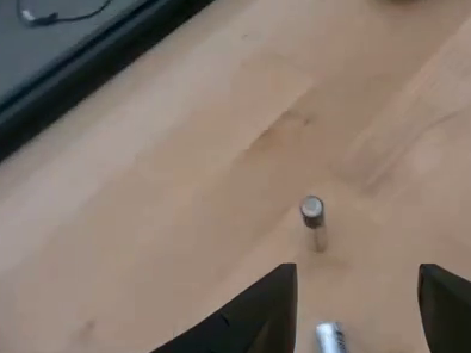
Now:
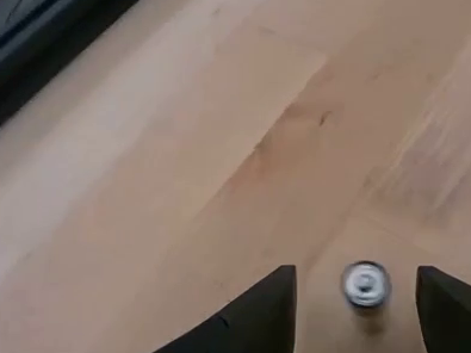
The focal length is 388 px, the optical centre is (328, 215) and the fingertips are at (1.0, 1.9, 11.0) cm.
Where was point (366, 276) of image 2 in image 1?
[314, 202]
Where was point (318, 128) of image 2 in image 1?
[304, 127]
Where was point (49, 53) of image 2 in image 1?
[121, 53]
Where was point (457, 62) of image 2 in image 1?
[399, 95]
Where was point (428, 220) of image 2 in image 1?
[364, 191]
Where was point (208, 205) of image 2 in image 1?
[226, 167]
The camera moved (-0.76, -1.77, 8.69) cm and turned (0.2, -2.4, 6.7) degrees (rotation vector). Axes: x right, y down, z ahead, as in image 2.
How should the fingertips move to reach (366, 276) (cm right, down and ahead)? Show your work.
In image 1: (314, 202)
Lens distortion: small
With the camera's turn undone = (314, 202) rotated by (-0.2, 2.4, -6.7) degrees = (329, 204)
Disparity in y = 204 − 276 = -72 px
Pixels from centre = 204 − 215 = -11 px
Depth = (focal length × move down − pixels from centre × move ahead) ÷ disparity = (388 × (-1.77) − (-11) × 8.69) ÷ (-72) = (-686.76 − (-95.59)) ÷ (-72) = -591.17 ÷ (-72) = 8.2 cm
Right of the camera = (x − centre x) × depth ÷ focal length = (366 − 328) × 8.2 ÷ 388 = 0.8 cm
Down from the camera = (y − centre y) × depth ÷ focal length = (276 − 215) × 8.2 ÷ 388 = 1.3 cm
Offset = (right, down, depth) − fingertips = (0.8, 1.3, 8.2) − (1.0, 1.9, 11.0) = (-0.2, -0.6, -2.8) cm
Between the fingers? maybe
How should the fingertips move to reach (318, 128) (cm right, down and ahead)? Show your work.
In image 1: (304, 127)
Lens distortion: small
With the camera's turn undone = (304, 127) rotated by (-0.2, 2.4, -6.7) degrees = (310, 131)
Disparity in x = 310 − 318 = -8 px, too small to triangulate
Estimated depth ≈ 16.0 cm
Right of the camera = (x − centre x) × depth ÷ focal length = (318 − 328) × 16.0 ÷ 388 = -0.4 cm
Down from the camera = (y − centre y) × depth ÷ focal length = (128 − 215) × 16.0 ÷ 388 = -3.6 cm
Offset = (right, down, depth) − fingertips = (-0.4, -3.6, 16.0) − (1.0, 1.9, 11.0) = (-1.4, -5.5, 5.0) cm
Between the fingers? no
